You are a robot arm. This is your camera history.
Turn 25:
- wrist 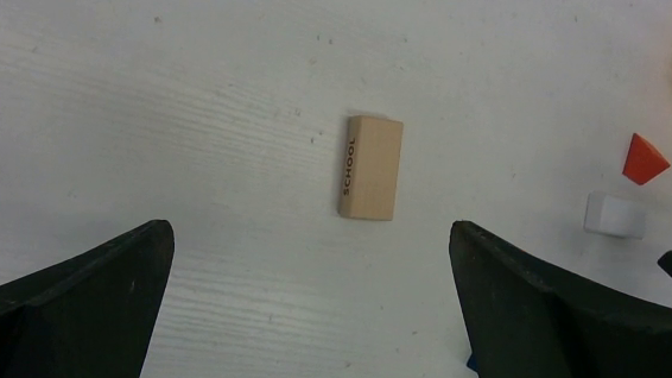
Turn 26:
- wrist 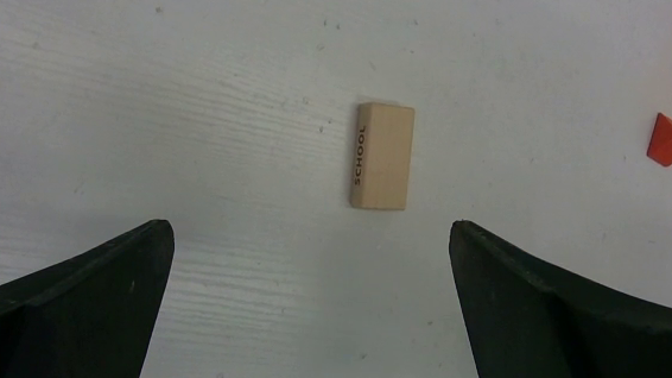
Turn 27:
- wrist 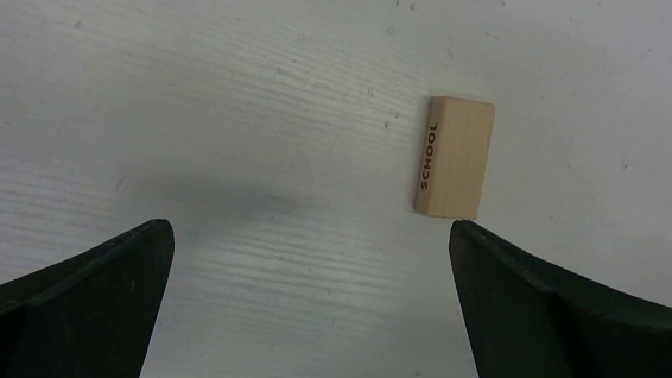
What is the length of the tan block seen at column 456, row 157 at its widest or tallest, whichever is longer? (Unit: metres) around 0.059 m
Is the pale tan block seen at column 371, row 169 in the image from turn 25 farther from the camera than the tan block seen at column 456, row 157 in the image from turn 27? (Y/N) Y
